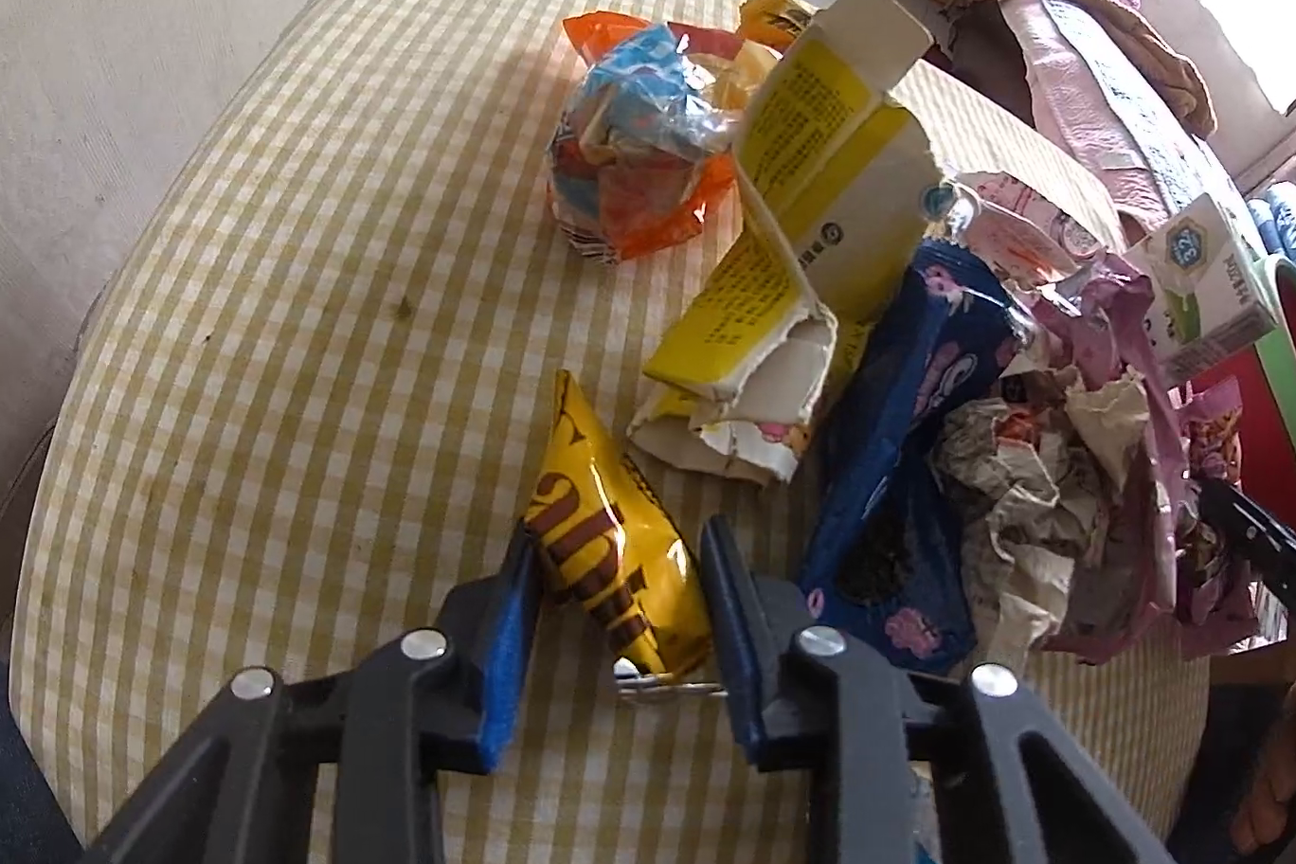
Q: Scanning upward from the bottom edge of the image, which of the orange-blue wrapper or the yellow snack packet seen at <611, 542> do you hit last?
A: the orange-blue wrapper
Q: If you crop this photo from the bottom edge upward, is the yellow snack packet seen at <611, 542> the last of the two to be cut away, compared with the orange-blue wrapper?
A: no
